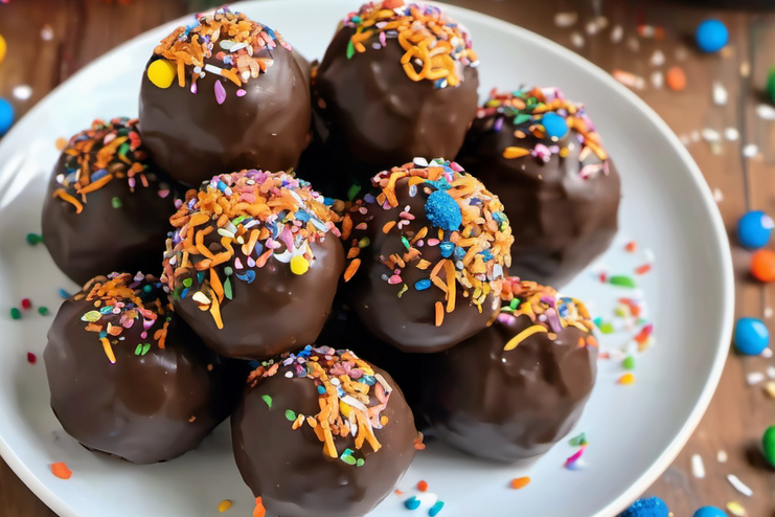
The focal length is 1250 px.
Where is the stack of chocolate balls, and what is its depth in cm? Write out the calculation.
Pixel: (326, 260)
Opposite edges: (63, 306), (615, 226)
Apparent size = √((615 - 63)² + (306 - 226)²) = 558 px
Actual size ≈ 11.8 cm
Depth = focal length · actual size / apparent size = 1250 · 11.8 / 558 = 26.4 cm
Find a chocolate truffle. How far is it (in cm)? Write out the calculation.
Pixel: (545, 180)
Opposite edges: (511, 94), (578, 270)
Apparent size = √((578 - 511)² + (270 - 94)²) = 188 px
Actual size ≈ 4.3 cm
Depth = focal length · actual size / apparent size = 1250 · 4.3 / 188 = 28.6 cm
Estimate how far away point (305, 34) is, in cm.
34.6
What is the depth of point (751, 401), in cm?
31.8
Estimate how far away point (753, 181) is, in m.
0.36
